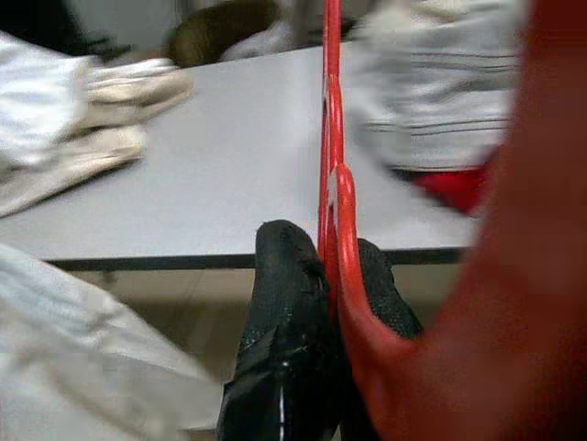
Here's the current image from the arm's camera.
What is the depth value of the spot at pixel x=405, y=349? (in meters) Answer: 0.066 meters from the camera.
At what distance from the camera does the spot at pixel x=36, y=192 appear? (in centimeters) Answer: 42.3 centimeters, roughly.
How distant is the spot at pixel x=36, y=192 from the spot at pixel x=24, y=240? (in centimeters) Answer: My estimate is 7.6 centimeters.
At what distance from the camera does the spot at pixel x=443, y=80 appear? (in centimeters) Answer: Its depth is about 27.8 centimeters.
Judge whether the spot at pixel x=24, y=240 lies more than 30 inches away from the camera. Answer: no
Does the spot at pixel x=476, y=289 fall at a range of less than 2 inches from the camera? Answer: no
